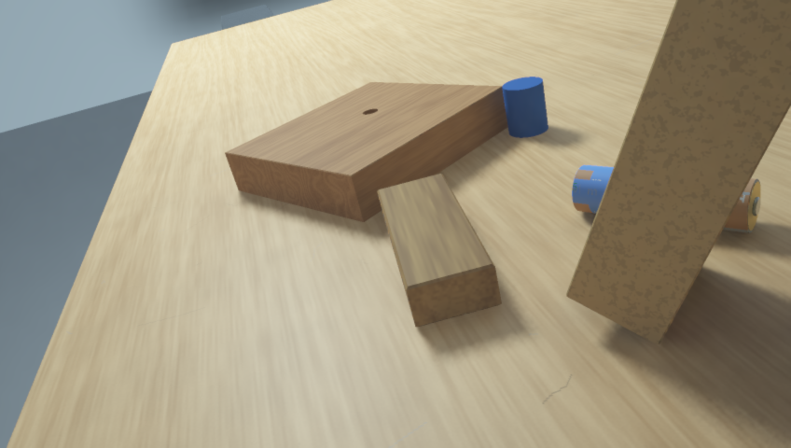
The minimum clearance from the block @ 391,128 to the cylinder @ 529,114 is 0.5 centimeters.
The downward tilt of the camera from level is 26 degrees.
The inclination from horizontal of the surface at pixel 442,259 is 0 degrees.
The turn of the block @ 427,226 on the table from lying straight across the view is 82 degrees.
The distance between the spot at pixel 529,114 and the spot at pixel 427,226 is 14.1 centimeters.
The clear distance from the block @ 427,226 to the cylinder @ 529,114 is 8.7 centimeters.
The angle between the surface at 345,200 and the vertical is 0 degrees.
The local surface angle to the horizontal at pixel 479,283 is 90 degrees.
